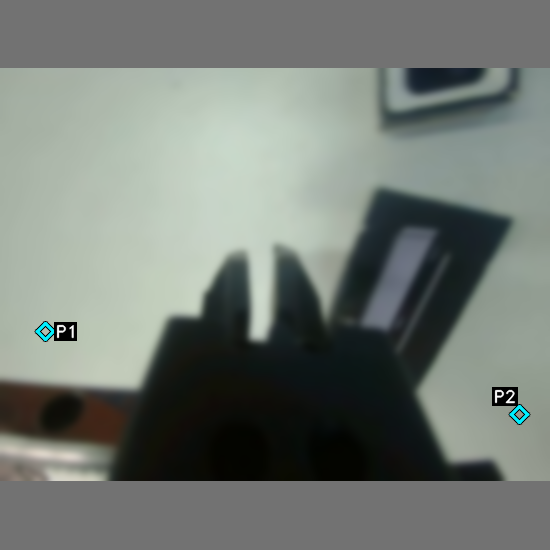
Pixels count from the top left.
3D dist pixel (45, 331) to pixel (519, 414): 17 inches.
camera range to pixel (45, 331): 12 inches.
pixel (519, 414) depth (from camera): 5 inches.
